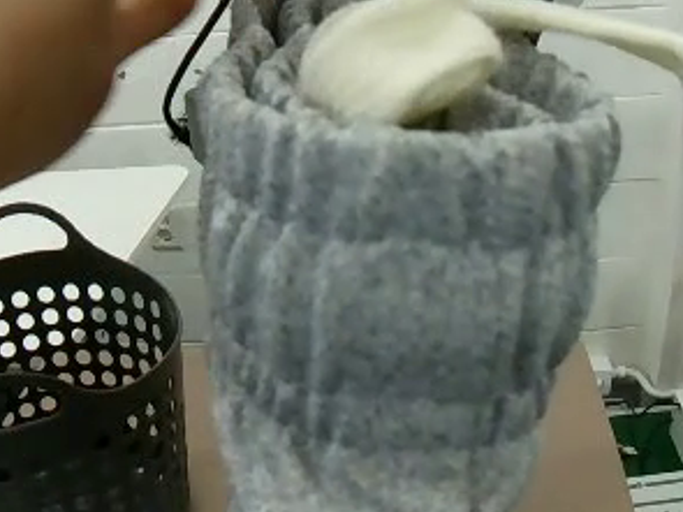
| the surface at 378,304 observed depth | 0.082 m |
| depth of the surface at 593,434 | 0.727 m |
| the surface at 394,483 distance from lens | 0.092 m |
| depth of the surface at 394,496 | 0.092 m |
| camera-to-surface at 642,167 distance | 1.732 m |
